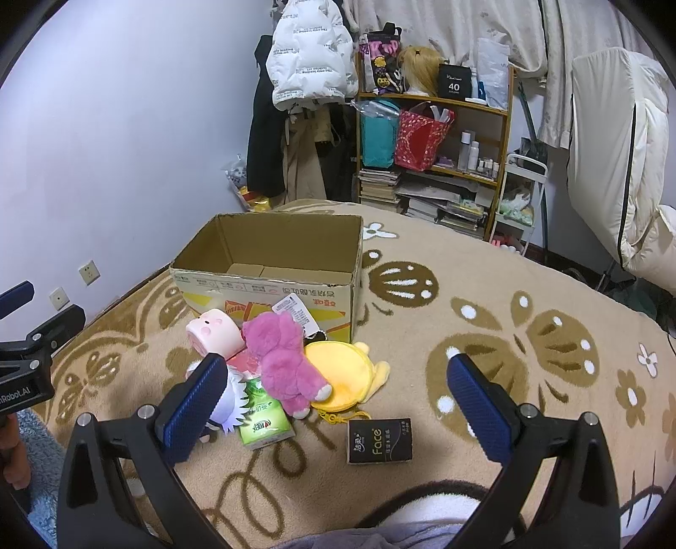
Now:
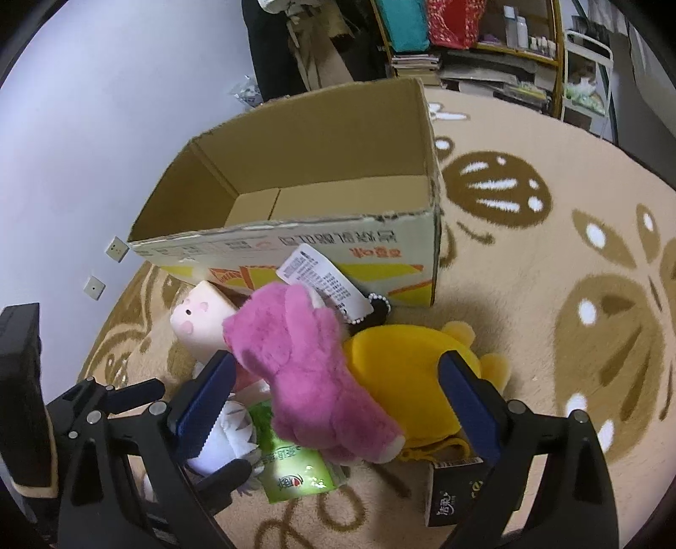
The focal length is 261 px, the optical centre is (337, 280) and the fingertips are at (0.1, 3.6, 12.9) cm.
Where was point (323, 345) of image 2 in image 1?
[296, 338]
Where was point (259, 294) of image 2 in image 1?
[265, 314]
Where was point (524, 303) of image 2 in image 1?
[406, 346]
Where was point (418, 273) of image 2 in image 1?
[343, 317]
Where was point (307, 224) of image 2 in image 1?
[298, 283]
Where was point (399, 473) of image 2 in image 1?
[328, 435]
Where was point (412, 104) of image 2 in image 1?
[356, 230]
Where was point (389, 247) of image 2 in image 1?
[330, 300]
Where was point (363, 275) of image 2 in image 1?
[316, 316]
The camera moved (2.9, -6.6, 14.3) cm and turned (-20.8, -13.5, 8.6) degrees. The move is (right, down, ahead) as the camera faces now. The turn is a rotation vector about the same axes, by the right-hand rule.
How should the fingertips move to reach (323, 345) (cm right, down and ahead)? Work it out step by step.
Match in image 1: (296, 338)
Lens distortion: small
Without the rotation = (296, 338) rotated by (20.8, 13.5, -8.6) degrees = (360, 243)
Shift in y = 243 - 345 = -102 px
Pixels from centre = 243 - 280 = -37 px
Depth = (focal length * move down - pixels from centre * move ahead) / shift = (261 * (-6.6) - (-37) * 14.3) / (-102) = (-1722.6 - (-529.1)) / (-102) = -1193.5 / (-102) = 11.7 cm
Right of the camera = (x - centre x) * depth / focal length = (323 - 337) * 11.7 / 261 = -0.6 cm
Down from the camera = (y - centre y) * depth / focal length = (345 - 280) * 11.7 / 261 = 2.9 cm
From the fingertips = (right, down, depth) - fingertips = (-0.6, 2.9, 11.7) - (0.1, 3.6, 12.9) = (-0.7, -0.7, -1.2) cm
Between the fingers? yes
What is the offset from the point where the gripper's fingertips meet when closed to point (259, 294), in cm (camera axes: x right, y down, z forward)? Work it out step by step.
Match in image 1: (265, 314)
Lens distortion: small
Without the rotation = (265, 314) rotated by (20.8, 13.5, -8.6) degrees = (327, 224)
Shift in y = 224 - 294 = -70 px
Pixels from centre = 224 - 280 = -56 px
Depth = (focal length * move down - pixels from centre * move ahead) / shift = (261 * (-6.6) - (-56) * 14.3) / (-70) = (-1722.6 - (-800.8)) / (-70) = -921.8 / (-70) = 13.2 cm
Right of the camera ≈ -4.1 cm
Down from the camera ≈ 0.8 cm
From the fingertips = (right, down, depth) - fingertips = (-4.1, 0.8, 13.2) - (0.1, 3.6, 12.9) = (-4.2, -2.8, 0.3) cm
Between the fingers? no
